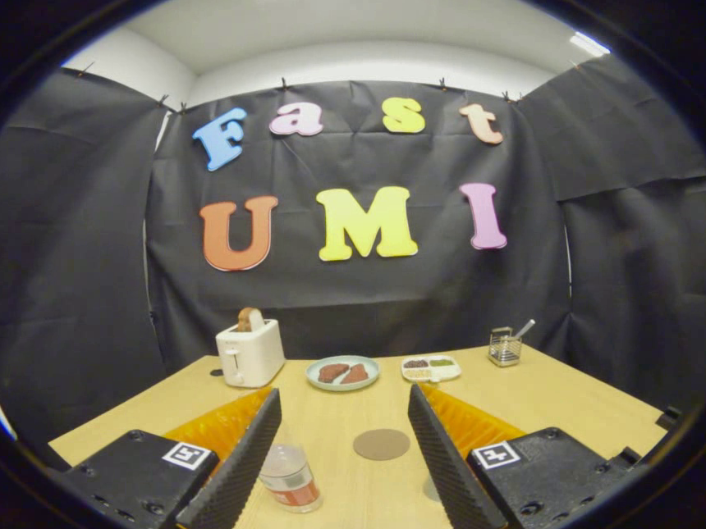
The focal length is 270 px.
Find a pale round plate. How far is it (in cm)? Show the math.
Position in the image: (353, 359)
Endpoints: (305, 373), (379, 373)
Span in pixels = 379 - 305 = 74 px
Actual span ≈ 19.6 cm
Distance = focal length * actual span / span in pixels = 270 * 19.6 / 74 = 71.5 cm
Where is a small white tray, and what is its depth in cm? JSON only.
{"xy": [433, 374], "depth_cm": 63.0}
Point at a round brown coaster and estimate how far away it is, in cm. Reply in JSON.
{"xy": [382, 444], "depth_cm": 37.2}
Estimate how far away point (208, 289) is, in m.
0.91
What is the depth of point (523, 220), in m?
0.91
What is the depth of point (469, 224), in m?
0.91
